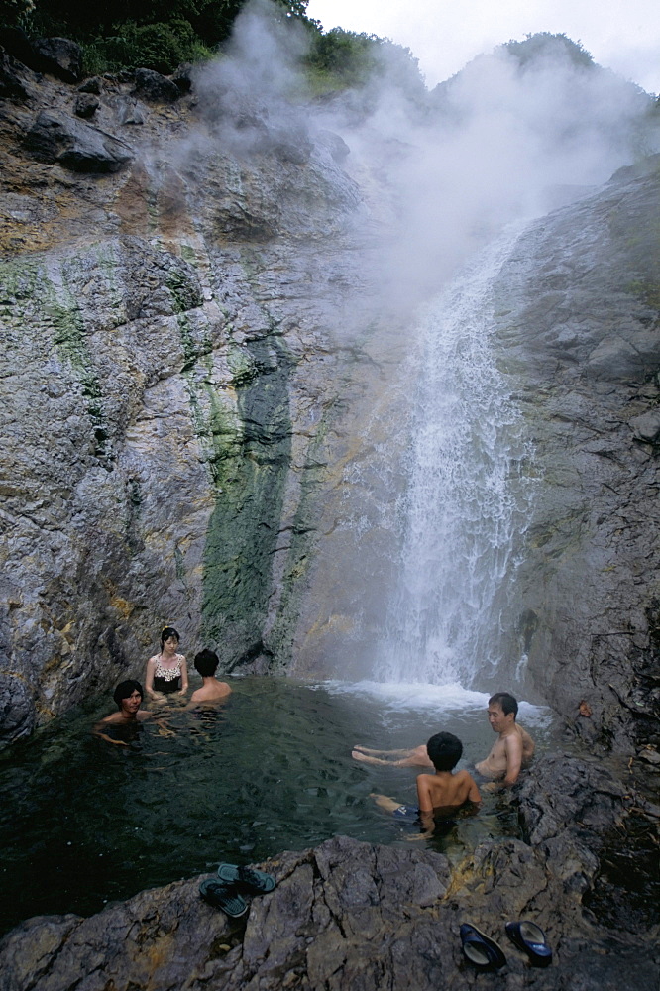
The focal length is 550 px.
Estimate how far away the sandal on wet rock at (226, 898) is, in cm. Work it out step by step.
Edges: (201, 882), (247, 912)
Physical size ≈ 28.6 cm
Apparent size = √((247 - 201)² + (912 - 882)²) = 55 px
Distance from the camera = focal length × physical size / apparent size = 550 × 28.6 / 55 = 286.0 cm
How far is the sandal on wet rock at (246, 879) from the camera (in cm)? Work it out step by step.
Edges: (217, 870), (274, 888)
Physical size ≈ 32.9 cm
Apparent size = √((274 - 217)² + (888 - 870)²) = 60 px
Distance from the camera = focal length × physical size / apparent size = 550 × 32.9 / 60 = 301.6 cm
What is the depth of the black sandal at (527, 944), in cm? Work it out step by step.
Edges: (509, 922), (550, 964)
Physical size ≈ 27.9 cm
Apparent size = √((550 - 509)² + (964 - 922)²) = 59 px
Distance from the camera = focal length × physical size / apparent size = 550 × 27.9 / 59 = 260.1 cm
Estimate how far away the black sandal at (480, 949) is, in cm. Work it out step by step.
Edges: (459, 927), (506, 963)
Physical size ≈ 27.6 cm
Apparent size = √((506 - 459)² + (963 - 927)²) = 59 px
Distance from the camera = focal length × physical size / apparent size = 550 × 27.6 / 59 = 257.3 cm
